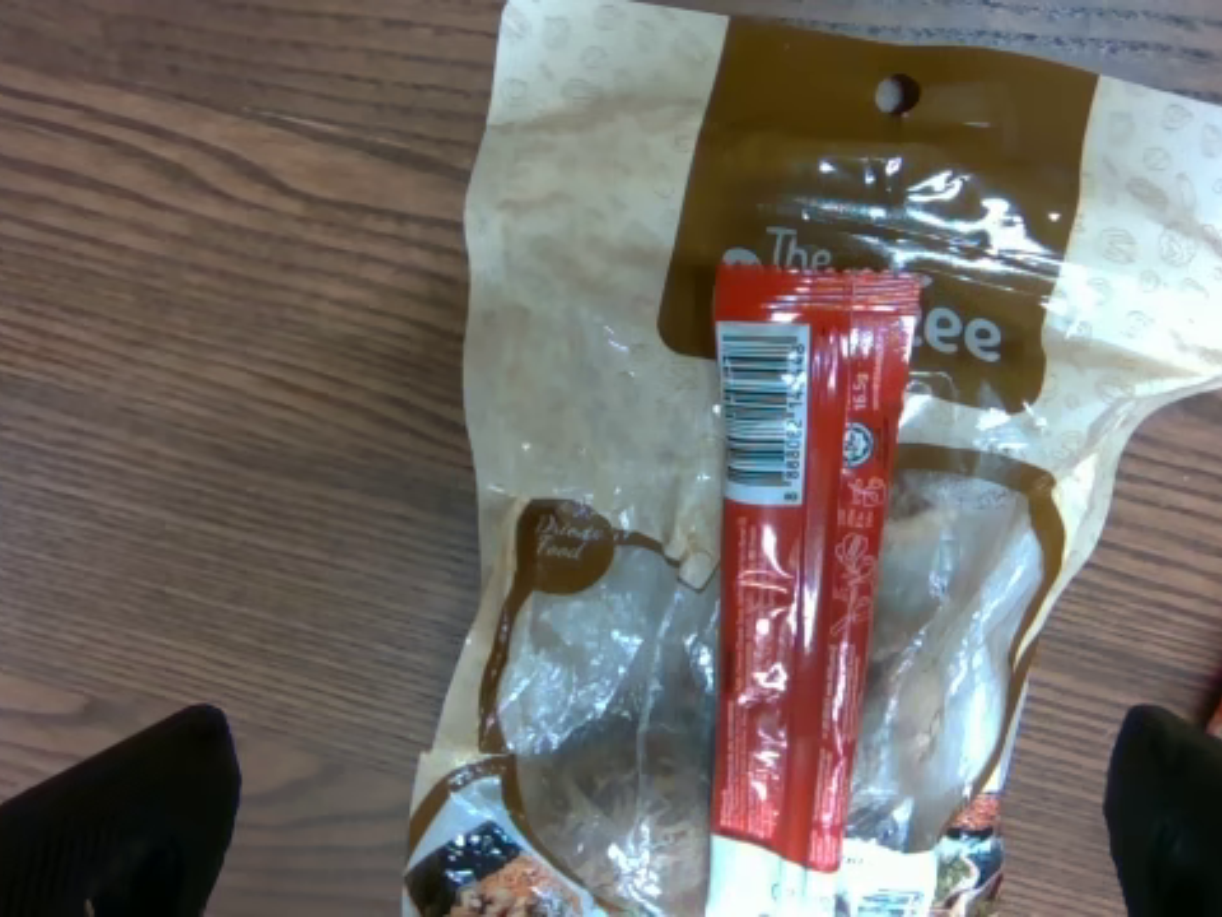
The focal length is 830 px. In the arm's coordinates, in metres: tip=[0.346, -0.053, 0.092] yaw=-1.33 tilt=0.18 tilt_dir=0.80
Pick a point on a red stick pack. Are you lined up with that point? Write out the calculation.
Red stick pack: pixel (795, 587)
Where the gripper would land: (688, 524)
Error right in the image ≈ 0.021 m
Error up in the image ≈ -0.008 m
Image right, in the arm's axes = (cos(yaw), sin(yaw)) = (cos(-1.33), sin(-1.33)) = (0.238, -0.971)
Image up, in the arm's axes = (-sin(yaw), cos(yaw)) = (0.971, 0.238)
Move = error right · image right + error up · image up = 0.021 · (0.238, -0.971) + (-0.008) · (0.971, 0.238) = (-0.003, -0.022) m
Target = tip + move = (0.346, -0.053) + (-0.003, -0.022) = (0.343, -0.075) m
Distance to move = √((-0.003)² + (-0.022)²) = 0.022 m
Lined up (within 0.02 m)? 0.022 ≥ 0.02, so no
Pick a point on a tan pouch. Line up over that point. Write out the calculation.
Tan pouch: pixel (607, 306)
Where the gripper would land: (688, 524)
Error right in the image ≈ -0.016 m
Error up in the image ≈ 0.041 m
Image right, in the arm's axes = (cos(yaw), sin(yaw)) = (cos(-1.33), sin(-1.33)) = (0.238, -0.971)
Image up, in the arm's axes = (-sin(yaw), cos(yaw)) = (0.971, 0.238)
Move = error right · image right + error up · image up = -0.016 · (0.238, -0.971) + 0.041 · (0.971, 0.238) = (0.036, 0.025) m
Target = tip + move = (0.346, -0.053) + (0.036, 0.025) = (0.382, -0.028) m
Distance to move = √(0.036² + 0.025²) = 0.044 m
Lined up before the move (within 0.02 m)? 0.044 ≥ 0.02, so no
